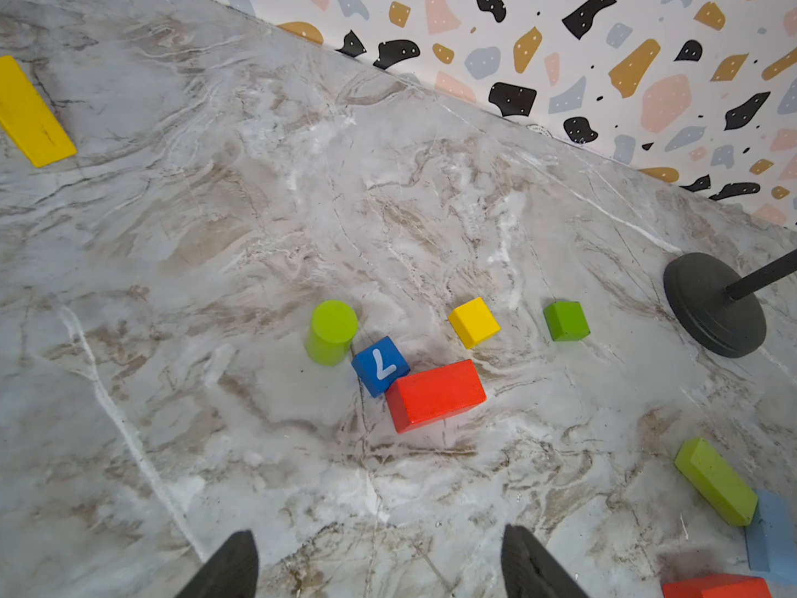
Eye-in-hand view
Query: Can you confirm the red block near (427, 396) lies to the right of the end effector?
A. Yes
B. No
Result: A. Yes
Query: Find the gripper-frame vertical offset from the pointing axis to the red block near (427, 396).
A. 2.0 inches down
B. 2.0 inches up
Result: A. 2.0 inches down
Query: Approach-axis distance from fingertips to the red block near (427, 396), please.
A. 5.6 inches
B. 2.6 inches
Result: A. 5.6 inches
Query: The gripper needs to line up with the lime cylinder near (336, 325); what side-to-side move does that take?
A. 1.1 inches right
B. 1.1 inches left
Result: B. 1.1 inches left
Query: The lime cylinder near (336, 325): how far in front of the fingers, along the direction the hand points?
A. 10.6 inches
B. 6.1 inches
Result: B. 6.1 inches
